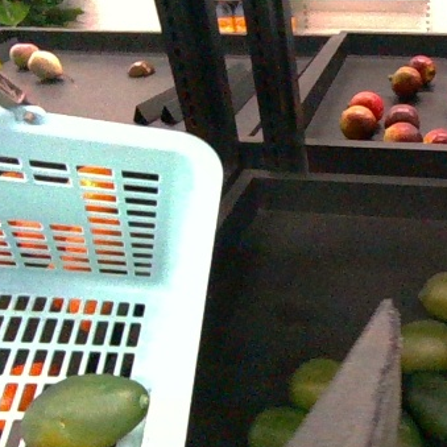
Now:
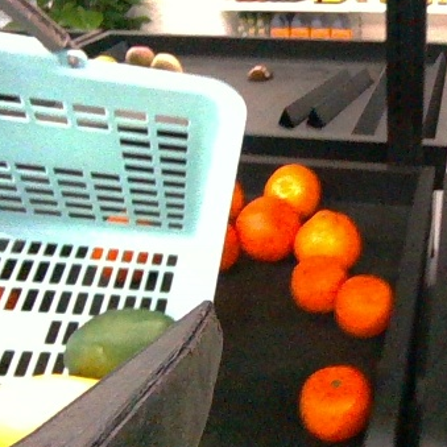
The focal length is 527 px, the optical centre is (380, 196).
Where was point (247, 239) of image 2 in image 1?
hidden
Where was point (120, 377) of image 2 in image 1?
on the gripper
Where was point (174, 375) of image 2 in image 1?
on the gripper
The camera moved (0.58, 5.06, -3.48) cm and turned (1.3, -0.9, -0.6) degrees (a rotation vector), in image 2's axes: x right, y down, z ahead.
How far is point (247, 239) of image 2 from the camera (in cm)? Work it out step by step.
In image 1: hidden, so can't triangulate
Depth ≈ 55.8 cm
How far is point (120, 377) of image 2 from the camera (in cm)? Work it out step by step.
In image 1: it moves with the camera, so can't triangulate
Depth ≈ 7.6 cm
